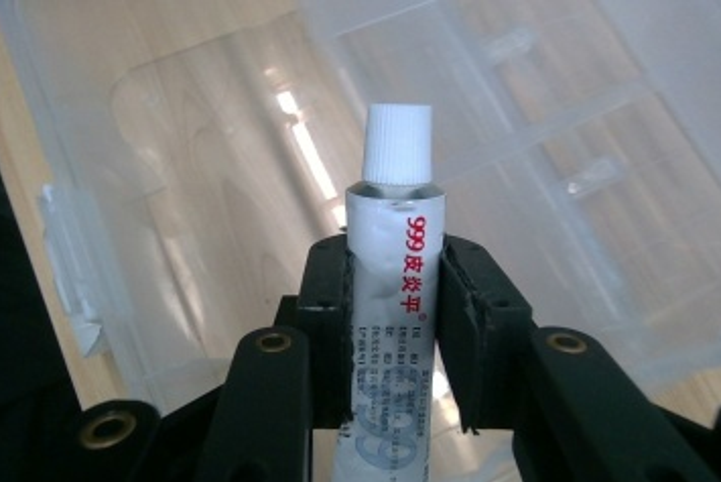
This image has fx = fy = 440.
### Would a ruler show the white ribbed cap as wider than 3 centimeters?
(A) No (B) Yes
(A) No

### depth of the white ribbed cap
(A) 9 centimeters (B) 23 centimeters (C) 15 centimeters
(A) 9 centimeters

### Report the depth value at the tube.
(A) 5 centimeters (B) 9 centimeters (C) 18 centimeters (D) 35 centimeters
(B) 9 centimeters

